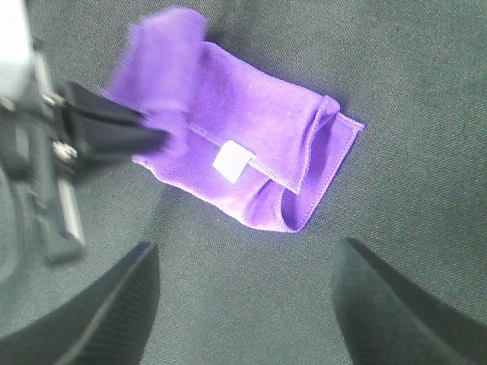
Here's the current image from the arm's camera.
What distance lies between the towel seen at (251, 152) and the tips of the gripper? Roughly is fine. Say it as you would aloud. Eighteen centimetres
